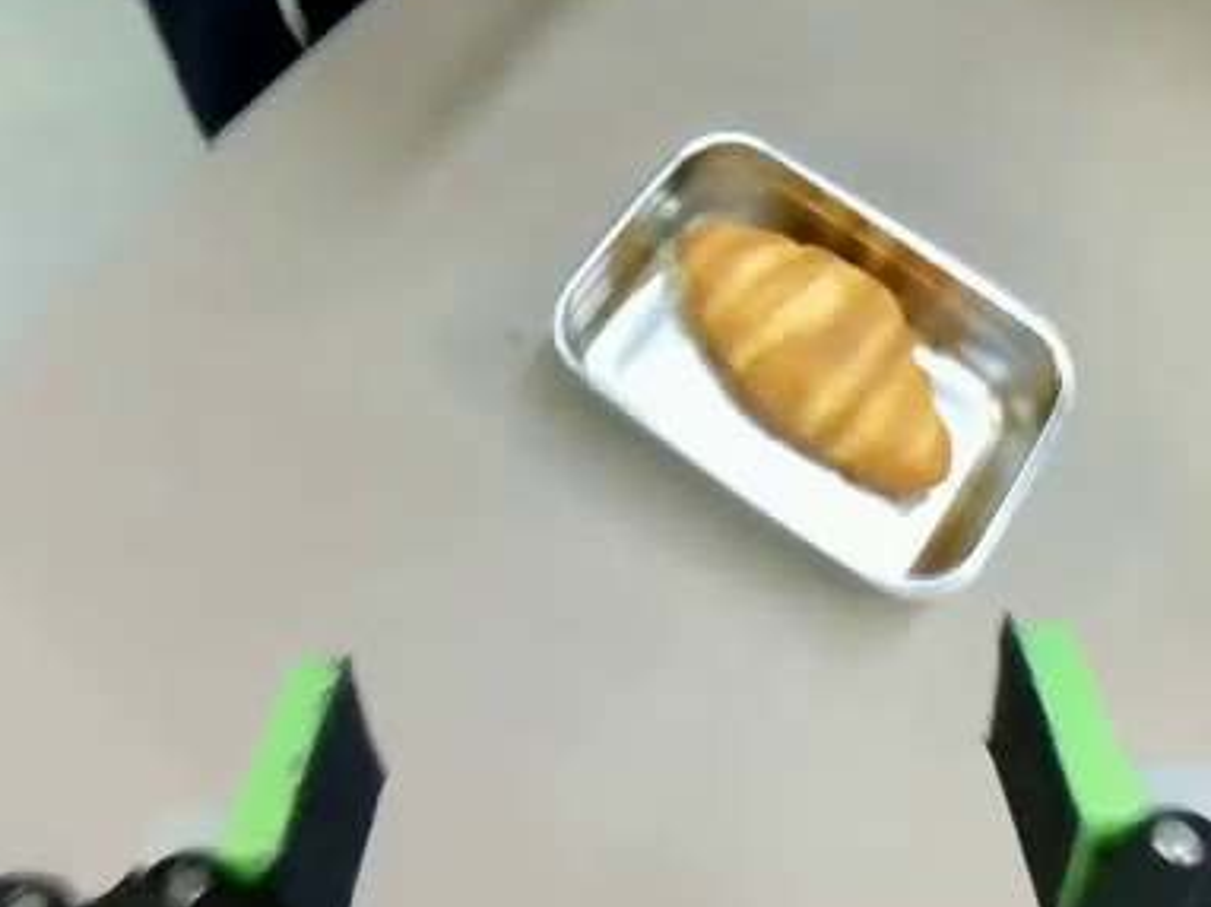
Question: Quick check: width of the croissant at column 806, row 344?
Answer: approximately 7.2 cm

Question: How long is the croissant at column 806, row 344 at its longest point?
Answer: approximately 12.5 cm

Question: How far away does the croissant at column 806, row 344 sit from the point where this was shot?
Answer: approximately 44.5 cm

